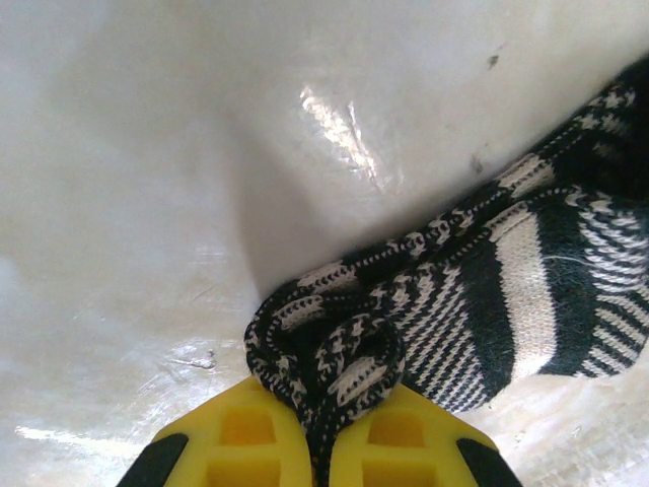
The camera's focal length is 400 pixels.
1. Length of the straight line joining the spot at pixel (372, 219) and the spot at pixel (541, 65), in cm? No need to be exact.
4 cm.
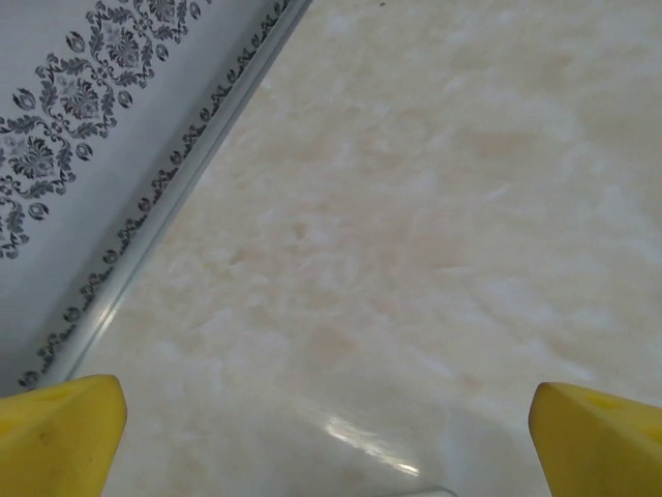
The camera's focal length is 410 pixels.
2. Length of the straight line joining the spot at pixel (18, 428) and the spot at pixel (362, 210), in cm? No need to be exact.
24 cm.
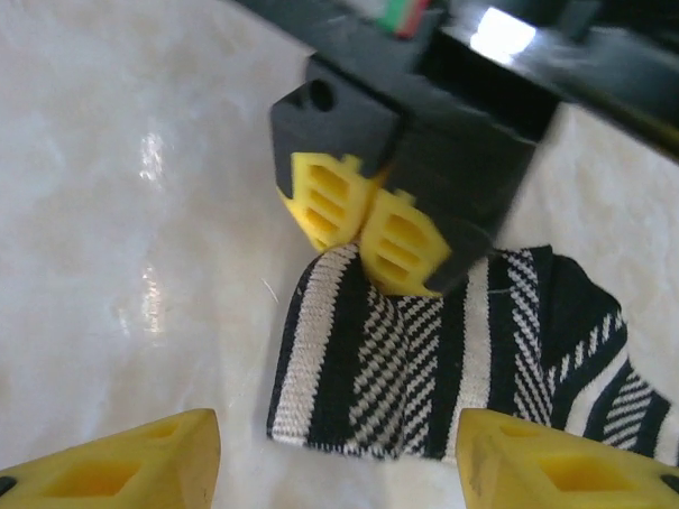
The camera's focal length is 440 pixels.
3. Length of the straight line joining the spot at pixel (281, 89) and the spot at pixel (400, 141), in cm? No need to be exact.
10 cm.
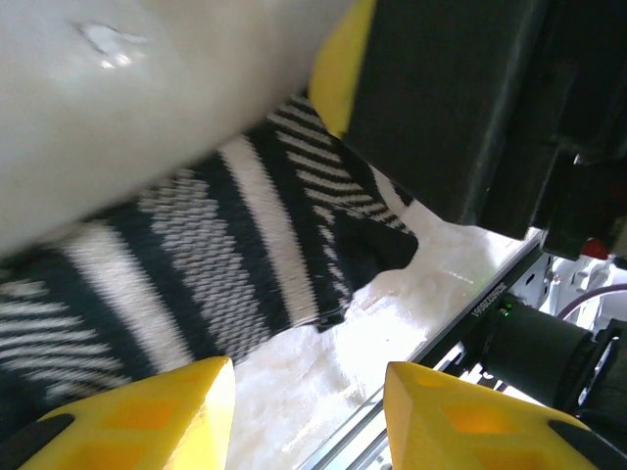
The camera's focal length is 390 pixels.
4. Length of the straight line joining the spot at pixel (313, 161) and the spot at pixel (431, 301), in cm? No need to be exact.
15 cm.
